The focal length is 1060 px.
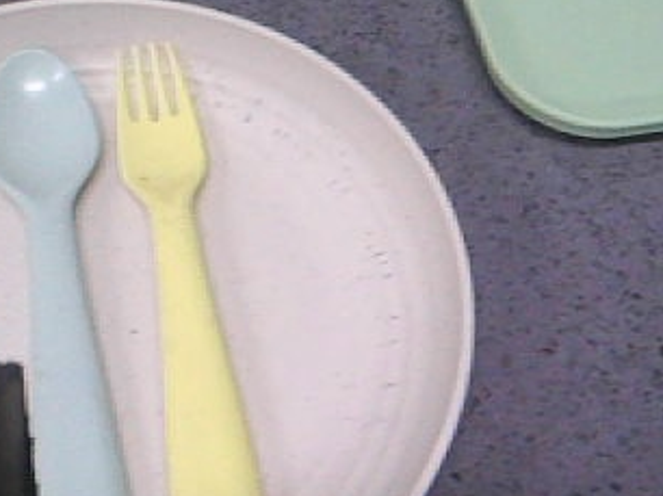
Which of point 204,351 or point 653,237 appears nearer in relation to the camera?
point 204,351

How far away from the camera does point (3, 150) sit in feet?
1.038

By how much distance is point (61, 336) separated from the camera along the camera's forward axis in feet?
0.950

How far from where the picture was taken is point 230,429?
0.278 m

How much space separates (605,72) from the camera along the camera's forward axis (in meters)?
0.357

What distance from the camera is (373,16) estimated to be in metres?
0.367

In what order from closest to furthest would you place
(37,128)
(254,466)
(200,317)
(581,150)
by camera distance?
(254,466)
(200,317)
(37,128)
(581,150)

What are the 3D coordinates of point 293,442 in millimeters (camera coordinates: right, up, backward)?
(-10, -51, -285)

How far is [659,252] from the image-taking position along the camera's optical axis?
32.4 cm

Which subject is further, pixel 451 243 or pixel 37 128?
pixel 37 128

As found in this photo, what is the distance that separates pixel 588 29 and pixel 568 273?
3.85 inches

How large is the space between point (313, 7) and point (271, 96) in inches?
2.05

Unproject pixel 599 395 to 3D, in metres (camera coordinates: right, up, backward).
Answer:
(0.074, -0.041, -0.299)

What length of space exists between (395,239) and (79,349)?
9.3 cm

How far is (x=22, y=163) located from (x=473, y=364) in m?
0.143

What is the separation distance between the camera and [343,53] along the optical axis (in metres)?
0.359

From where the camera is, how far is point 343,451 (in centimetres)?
28.3

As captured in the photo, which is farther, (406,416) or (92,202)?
(92,202)

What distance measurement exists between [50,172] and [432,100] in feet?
0.405

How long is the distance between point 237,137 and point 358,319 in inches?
2.85

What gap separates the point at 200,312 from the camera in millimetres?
297

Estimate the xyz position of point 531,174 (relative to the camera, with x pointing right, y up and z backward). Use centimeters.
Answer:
(6.4, 2.3, -33.6)

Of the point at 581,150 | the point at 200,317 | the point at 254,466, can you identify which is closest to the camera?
the point at 254,466
